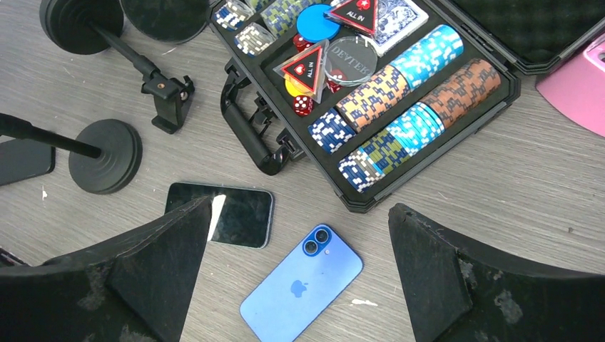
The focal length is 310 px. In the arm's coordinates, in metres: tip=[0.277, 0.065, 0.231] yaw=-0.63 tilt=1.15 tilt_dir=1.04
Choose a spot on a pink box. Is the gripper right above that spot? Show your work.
Pink box: pixel (572, 88)
Spot straight below the gripper: (344, 232)
Error right in the image ≈ 0.234 m
Error up in the image ≈ 0.134 m
Image right, in the arm's axes = (cos(yaw), sin(yaw)) = (cos(-0.63), sin(-0.63)) = (0.808, -0.589)
Image up, in the arm's axes = (-sin(yaw), cos(yaw)) = (0.589, 0.808)
Move = error right * image right + error up * image up = 0.234 * (0.808, -0.589) + 0.134 * (0.589, 0.808) = (0.268, -0.030) m
Goal = tip + move = (0.277, 0.065) + (0.268, -0.030) = (0.545, 0.035) m
Distance to move = sqrt(0.268^2 + (-0.030)^2) = 0.270 m
Lined up (within 0.02 m)? 0.270 >= 0.02, so no
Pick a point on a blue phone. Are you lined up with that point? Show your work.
Blue phone: pixel (320, 267)
Spot straight below the gripper: (344, 232)
Error right in the image ≈ -0.028 m
Error up in the image ≈ -0.039 m
Image right, in the arm's axes = (cos(yaw), sin(yaw)) = (cos(-0.63), sin(-0.63)) = (0.808, -0.589)
Image up, in the arm's axes = (-sin(yaw), cos(yaw)) = (0.589, 0.808)
Move = error right * image right + error up * image up = -0.028 * (0.808, -0.589) + (-0.039) * (0.589, 0.808) = (-0.046, -0.015) m
Goal = tip + move = (0.277, 0.065) + (-0.046, -0.015) = (0.231, 0.050) m
Distance to move = sqrt((-0.046)^2 + (-0.015)^2) = 0.048 m
Lined up (within 0.02 m)? 0.048 >= 0.02, so no
